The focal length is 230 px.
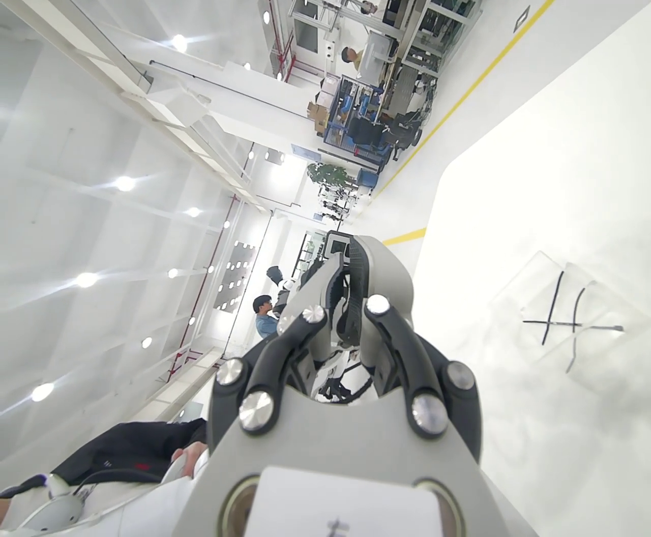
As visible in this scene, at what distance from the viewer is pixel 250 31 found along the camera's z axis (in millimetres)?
5433

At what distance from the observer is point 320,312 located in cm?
8.9

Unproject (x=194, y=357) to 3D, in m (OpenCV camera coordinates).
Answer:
(-4.487, 3.164, 6.716)

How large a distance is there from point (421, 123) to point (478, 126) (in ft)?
6.198

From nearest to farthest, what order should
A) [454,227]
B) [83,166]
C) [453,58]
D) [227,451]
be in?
[227,451], [454,227], [453,58], [83,166]

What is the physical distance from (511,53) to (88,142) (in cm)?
607.8

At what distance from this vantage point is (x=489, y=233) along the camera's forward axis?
0.404m

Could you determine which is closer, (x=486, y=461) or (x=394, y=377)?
(x=394, y=377)

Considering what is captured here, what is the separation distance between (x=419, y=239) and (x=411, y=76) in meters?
2.913

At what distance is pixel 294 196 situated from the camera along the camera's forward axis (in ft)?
24.447

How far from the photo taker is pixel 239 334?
23.167ft

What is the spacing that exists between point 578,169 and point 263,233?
7862mm

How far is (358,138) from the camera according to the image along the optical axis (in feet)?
14.440

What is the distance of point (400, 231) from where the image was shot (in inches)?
119.40

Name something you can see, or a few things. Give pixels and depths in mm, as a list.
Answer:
- sheet [539,274]: 291 mm

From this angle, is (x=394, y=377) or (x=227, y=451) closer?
(x=227, y=451)

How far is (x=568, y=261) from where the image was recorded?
26.3 centimetres

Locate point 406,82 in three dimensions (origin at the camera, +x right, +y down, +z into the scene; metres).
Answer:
(0.972, -2.694, 3.600)
